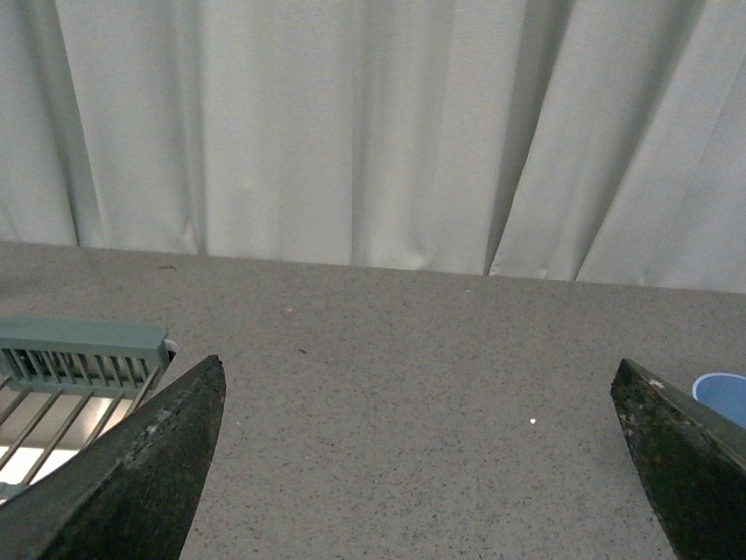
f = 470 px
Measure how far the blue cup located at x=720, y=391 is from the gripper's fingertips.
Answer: About 36.8cm from the blue cup located at x=720, y=391.
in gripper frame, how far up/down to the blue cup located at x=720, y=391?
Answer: Move the gripper 17.8cm down.
